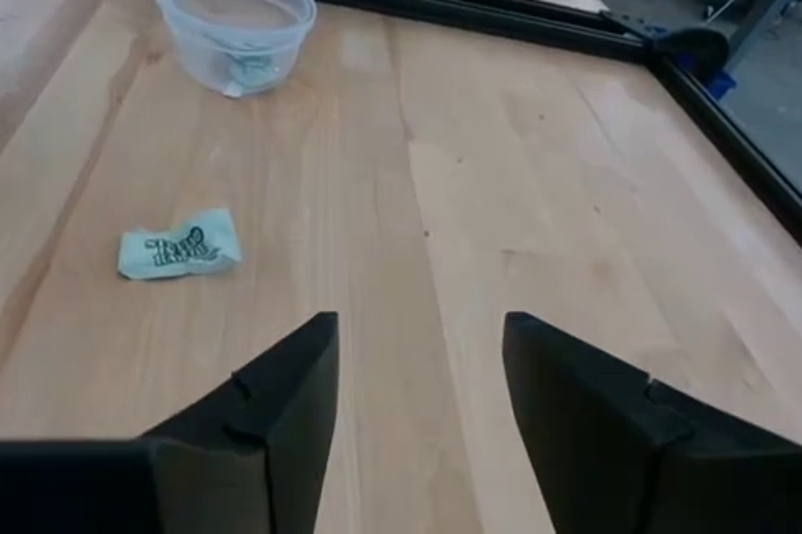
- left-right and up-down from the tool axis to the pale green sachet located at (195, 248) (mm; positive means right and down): [-95, 38]
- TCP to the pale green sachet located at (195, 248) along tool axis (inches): 5.7
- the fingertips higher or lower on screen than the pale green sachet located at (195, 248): lower
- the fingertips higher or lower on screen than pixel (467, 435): higher
